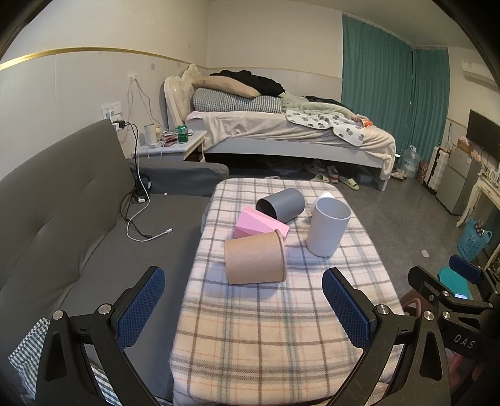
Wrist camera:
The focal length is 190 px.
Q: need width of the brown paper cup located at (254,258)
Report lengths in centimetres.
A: 8.8 cm
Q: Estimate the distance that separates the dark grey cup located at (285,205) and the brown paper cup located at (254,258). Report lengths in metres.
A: 0.176 m
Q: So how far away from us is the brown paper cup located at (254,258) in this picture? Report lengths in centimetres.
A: 27.4 cm
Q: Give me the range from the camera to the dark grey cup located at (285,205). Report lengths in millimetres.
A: 410 mm
